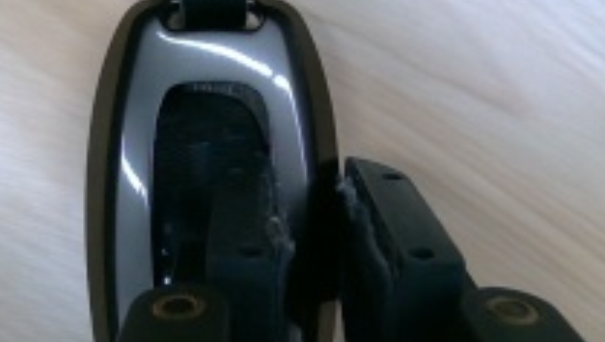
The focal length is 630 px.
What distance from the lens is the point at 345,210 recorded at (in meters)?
0.089

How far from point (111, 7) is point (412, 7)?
0.179 ft

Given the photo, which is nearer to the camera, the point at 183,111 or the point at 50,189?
the point at 183,111

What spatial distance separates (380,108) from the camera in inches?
4.69

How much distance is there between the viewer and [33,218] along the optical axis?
113 millimetres

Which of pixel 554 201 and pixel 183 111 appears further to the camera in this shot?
pixel 554 201

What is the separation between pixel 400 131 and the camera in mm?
120

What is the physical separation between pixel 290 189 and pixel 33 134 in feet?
0.171

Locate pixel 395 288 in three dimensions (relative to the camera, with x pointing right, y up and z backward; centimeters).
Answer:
(1.0, -1.3, -7.3)

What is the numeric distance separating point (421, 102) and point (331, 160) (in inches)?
1.31

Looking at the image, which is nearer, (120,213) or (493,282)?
(120,213)

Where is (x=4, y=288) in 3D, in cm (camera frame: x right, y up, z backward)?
(-5.6, -2.2, -11.4)

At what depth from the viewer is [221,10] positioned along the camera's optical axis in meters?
0.087

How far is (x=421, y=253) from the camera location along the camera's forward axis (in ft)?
0.246

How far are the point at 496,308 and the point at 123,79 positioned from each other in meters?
0.057

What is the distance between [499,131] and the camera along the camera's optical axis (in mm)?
122

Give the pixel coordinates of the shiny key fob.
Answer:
[209,131]

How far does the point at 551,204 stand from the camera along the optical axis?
0.411 feet
